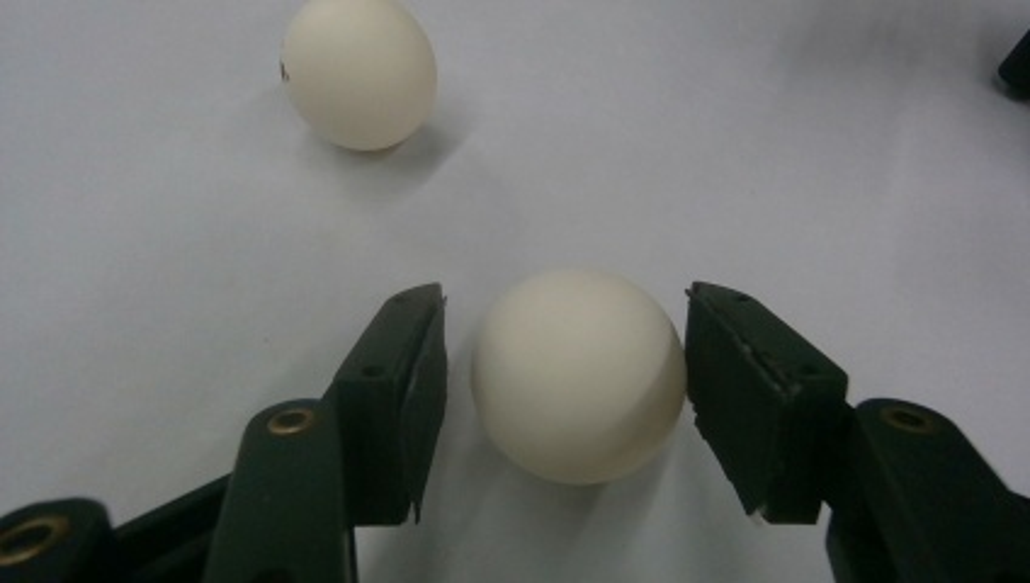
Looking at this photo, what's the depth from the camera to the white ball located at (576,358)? It's 7.7 cm away.
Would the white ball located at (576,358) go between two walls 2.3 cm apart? no
